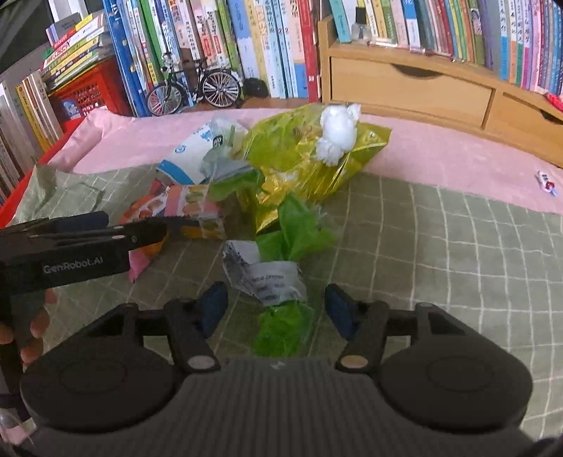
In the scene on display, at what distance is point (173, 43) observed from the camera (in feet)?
1.05

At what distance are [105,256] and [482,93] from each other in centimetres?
43.6

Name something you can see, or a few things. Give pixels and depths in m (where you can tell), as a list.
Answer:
- small wrapper (547, 183)
- pink sheet (440, 155): 0.248 m
- grey-white label (271, 278): 0.131 m
- snack wrapper (190, 207): 0.170 m

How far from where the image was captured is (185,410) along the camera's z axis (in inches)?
1.52

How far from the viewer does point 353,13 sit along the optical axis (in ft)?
0.85

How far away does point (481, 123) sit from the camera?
267 mm

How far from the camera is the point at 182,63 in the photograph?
1.147 ft

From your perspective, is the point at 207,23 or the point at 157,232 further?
the point at 207,23

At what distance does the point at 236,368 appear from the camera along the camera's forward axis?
0.174ft

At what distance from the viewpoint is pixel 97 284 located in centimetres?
19.2

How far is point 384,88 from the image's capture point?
0.29m

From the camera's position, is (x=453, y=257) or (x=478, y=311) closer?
(x=478, y=311)

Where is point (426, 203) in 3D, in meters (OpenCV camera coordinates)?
(0.131, -0.019, 0.206)

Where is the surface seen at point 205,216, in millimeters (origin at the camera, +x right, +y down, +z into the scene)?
(-49, -6, 170)

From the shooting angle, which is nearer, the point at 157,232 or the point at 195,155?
the point at 157,232

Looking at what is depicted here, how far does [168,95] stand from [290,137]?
29.3 centimetres

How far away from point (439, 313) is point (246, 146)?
0.21m

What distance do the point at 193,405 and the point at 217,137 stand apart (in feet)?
0.83
